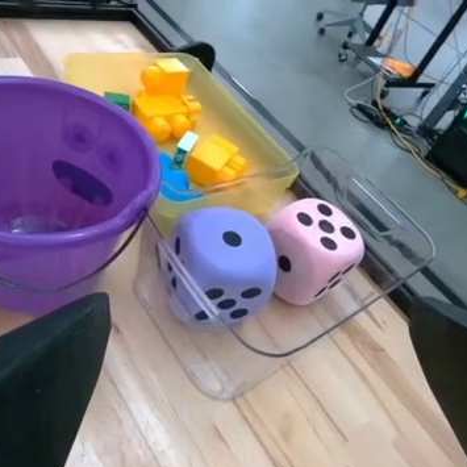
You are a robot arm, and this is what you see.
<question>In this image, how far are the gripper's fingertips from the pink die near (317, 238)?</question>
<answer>30 cm</answer>
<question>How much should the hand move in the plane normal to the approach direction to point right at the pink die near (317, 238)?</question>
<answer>right 8 cm; down 8 cm</answer>
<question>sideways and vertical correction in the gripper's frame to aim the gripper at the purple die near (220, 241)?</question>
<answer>left 1 cm; down 7 cm</answer>
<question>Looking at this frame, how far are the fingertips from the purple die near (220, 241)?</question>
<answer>24 cm</answer>
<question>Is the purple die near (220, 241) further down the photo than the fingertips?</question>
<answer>no</answer>
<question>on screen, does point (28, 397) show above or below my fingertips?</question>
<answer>below</answer>
